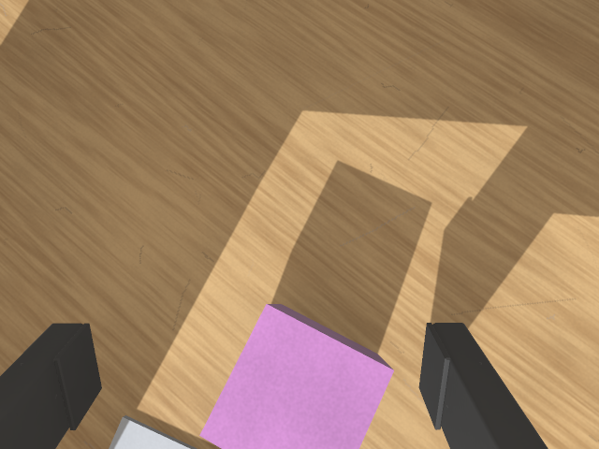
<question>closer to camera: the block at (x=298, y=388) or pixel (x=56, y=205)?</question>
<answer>The block at (x=298, y=388).</answer>
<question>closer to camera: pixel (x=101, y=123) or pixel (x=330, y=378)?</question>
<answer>Pixel (x=330, y=378).</answer>
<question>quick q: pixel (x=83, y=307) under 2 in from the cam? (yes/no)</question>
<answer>No.</answer>
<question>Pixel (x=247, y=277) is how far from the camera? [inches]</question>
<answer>5.0 in.</answer>
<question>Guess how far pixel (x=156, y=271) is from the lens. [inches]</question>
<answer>5.1 in.</answer>
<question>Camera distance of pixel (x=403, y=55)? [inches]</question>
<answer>5.4 in.</answer>
